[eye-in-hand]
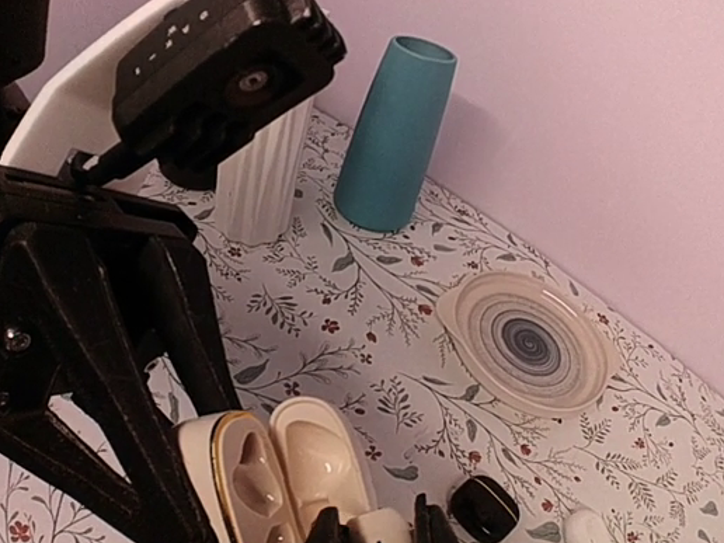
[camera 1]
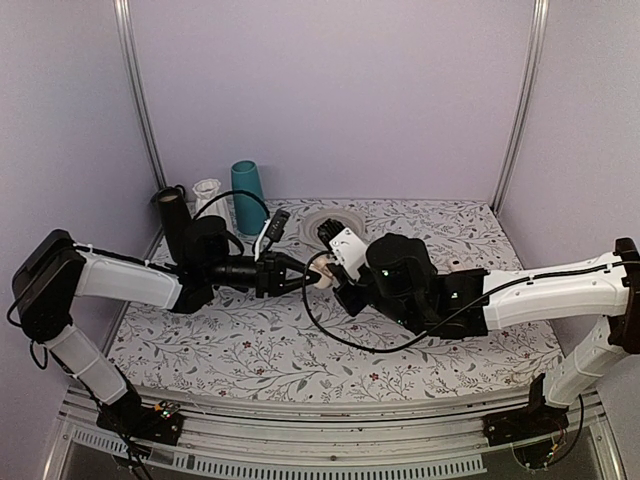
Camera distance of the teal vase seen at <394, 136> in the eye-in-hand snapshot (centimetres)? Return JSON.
{"estimate_cm": 47.4}

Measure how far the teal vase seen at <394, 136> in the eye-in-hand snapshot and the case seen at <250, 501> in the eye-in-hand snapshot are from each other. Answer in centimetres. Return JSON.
{"estimate_cm": 42.7}

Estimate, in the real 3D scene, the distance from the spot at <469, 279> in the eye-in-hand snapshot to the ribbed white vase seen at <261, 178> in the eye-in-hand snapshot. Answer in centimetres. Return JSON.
{"estimate_cm": 25.9}

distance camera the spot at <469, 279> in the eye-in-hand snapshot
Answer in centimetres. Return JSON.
{"estimate_cm": 54.0}

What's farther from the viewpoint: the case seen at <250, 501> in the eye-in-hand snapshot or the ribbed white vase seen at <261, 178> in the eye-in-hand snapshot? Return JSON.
{"estimate": "ribbed white vase"}

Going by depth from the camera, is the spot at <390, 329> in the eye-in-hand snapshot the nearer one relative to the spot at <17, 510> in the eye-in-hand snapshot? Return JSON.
{"estimate": false}

